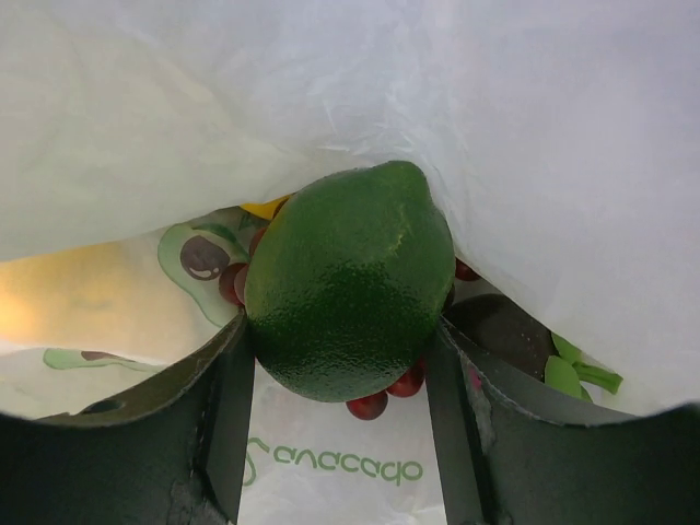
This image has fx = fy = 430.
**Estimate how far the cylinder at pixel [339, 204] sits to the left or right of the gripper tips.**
No cylinder in this image.

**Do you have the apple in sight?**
No.

